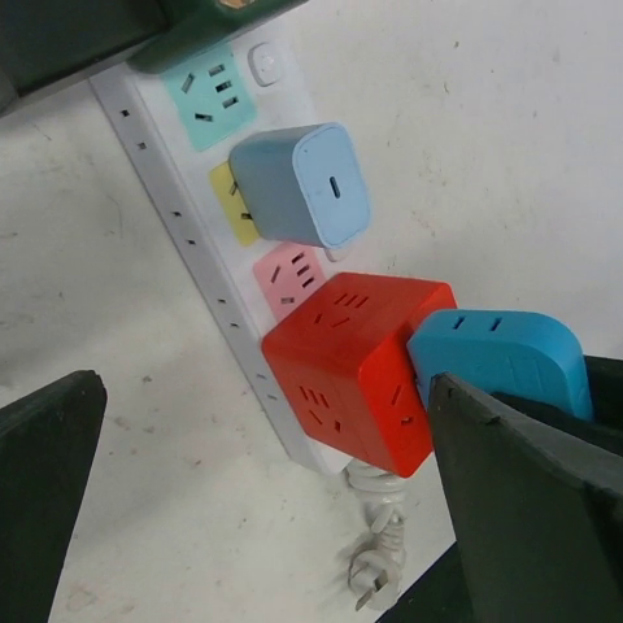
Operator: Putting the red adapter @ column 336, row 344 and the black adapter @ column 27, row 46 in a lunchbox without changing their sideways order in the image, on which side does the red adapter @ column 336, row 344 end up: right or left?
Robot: right
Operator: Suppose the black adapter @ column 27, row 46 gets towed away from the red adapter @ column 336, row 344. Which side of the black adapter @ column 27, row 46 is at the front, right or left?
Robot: left
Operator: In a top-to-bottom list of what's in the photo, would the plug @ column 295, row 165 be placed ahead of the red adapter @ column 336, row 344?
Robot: yes
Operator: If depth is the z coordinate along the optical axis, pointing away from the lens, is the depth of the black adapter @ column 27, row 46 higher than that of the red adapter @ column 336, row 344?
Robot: no
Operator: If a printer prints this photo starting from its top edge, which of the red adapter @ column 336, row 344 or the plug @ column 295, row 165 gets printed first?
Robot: the plug
